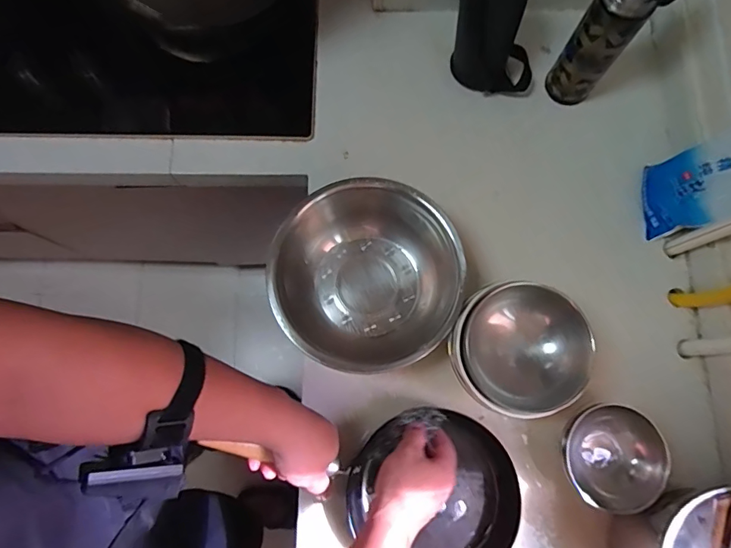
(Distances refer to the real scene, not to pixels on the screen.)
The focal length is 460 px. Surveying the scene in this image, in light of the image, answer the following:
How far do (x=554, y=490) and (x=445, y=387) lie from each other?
18.9cm

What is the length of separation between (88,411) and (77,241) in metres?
0.998

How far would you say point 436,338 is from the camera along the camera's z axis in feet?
1.729

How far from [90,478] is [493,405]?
37.8 cm

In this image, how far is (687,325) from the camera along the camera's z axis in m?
0.621

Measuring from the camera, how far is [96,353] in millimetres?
299

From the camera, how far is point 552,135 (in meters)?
0.689

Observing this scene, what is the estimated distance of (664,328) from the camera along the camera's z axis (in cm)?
63.4

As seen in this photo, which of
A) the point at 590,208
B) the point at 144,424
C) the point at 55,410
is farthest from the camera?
the point at 590,208

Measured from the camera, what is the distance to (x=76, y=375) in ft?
0.956

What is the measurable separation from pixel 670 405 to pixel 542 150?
397 mm

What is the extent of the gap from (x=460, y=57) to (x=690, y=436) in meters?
0.598

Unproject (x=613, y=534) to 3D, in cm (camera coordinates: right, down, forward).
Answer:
(30.3, 31.8, 56.4)

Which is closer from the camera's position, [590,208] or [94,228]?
[590,208]

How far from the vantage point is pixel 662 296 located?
2.101 feet

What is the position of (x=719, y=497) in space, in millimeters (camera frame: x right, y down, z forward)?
(357, 225, 465)

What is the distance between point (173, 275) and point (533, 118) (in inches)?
43.64

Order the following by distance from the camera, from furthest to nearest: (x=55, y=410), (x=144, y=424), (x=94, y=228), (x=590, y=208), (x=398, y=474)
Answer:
(x=94, y=228) > (x=590, y=208) > (x=398, y=474) > (x=144, y=424) > (x=55, y=410)

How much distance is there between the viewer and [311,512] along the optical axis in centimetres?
57.0

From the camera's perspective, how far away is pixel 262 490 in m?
1.224

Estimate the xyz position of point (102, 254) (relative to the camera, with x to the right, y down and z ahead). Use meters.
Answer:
(-0.699, -0.053, 1.229)

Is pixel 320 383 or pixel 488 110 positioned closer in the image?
pixel 320 383

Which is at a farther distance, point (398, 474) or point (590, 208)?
point (590, 208)
